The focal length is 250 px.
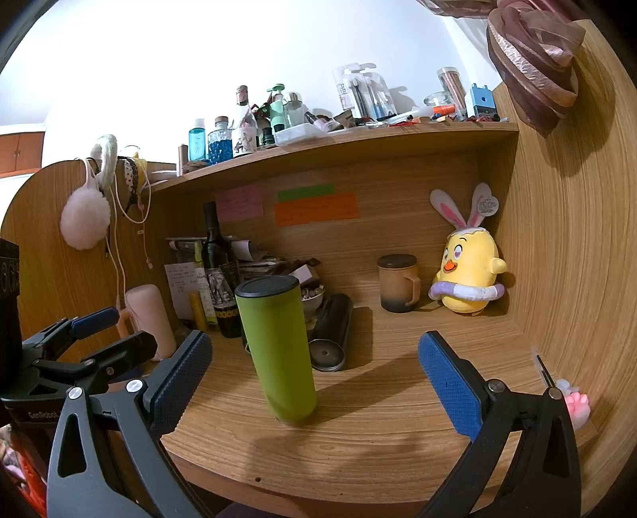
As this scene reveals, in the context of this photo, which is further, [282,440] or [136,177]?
[136,177]

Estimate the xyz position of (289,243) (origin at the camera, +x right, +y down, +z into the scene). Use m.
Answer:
(-0.062, -0.054, 0.631)

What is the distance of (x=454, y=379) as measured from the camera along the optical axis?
0.241 feet

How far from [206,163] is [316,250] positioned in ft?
1.099

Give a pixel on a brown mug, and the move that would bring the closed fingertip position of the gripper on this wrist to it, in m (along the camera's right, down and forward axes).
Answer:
(398, 283), offset (0.177, 0.004, 0.364)

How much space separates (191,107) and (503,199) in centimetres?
89.3

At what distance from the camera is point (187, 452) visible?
7.92 inches

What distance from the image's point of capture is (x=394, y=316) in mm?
509

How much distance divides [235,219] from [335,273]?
1.019 ft

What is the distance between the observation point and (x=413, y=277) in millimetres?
473

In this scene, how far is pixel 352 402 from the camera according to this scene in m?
0.284

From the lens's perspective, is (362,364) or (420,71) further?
(420,71)

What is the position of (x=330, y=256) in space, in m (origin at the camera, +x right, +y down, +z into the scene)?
(0.042, -0.020, 0.614)

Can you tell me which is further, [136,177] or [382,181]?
[382,181]

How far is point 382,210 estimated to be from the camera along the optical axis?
0.555 m

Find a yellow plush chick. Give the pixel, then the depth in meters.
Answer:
(470, 271), 0.393 meters

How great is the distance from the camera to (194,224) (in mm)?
662

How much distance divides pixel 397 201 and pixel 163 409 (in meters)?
0.574

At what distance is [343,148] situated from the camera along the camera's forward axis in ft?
1.244
